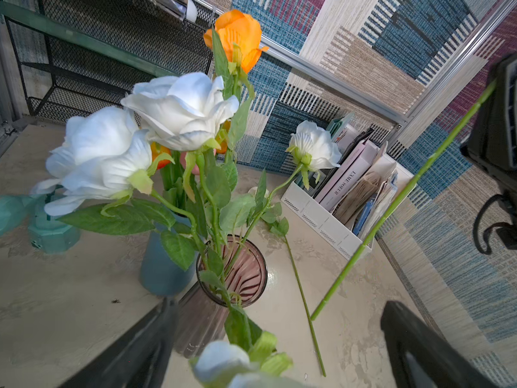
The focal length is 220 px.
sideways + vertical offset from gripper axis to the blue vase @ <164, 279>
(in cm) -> Left 20.4 centimetres, then down 21.4 centimetres.
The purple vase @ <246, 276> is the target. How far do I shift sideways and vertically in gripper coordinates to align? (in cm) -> Left 5.4 centimetres, then down 16.6 centimetres.
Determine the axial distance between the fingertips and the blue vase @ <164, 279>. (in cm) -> 20.7 centimetres.
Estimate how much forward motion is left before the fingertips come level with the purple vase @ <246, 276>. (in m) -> 0.169 metres.
